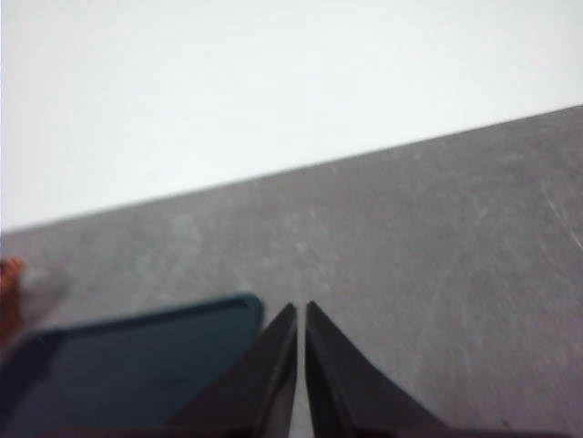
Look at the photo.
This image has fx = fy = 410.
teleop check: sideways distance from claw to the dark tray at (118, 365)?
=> Left by 6.5 inches
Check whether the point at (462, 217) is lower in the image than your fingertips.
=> No
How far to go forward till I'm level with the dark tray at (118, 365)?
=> 7.8 inches
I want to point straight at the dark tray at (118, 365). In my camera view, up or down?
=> Down
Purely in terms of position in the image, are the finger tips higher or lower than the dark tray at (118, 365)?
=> Higher
